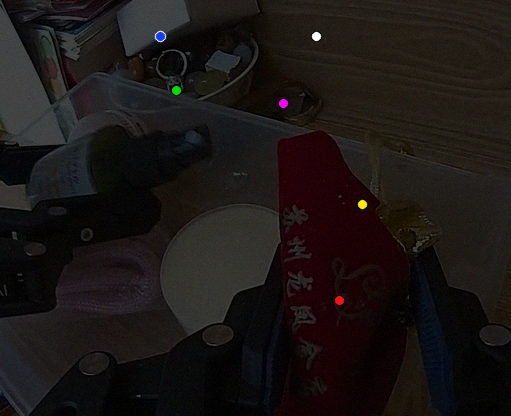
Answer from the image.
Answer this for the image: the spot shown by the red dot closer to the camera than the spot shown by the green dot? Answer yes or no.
yes

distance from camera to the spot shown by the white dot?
roughly 27.0 cm

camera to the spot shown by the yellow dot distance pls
roughly 9.9 cm

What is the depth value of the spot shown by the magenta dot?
roughly 30.0 cm

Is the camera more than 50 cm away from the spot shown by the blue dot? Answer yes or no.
no

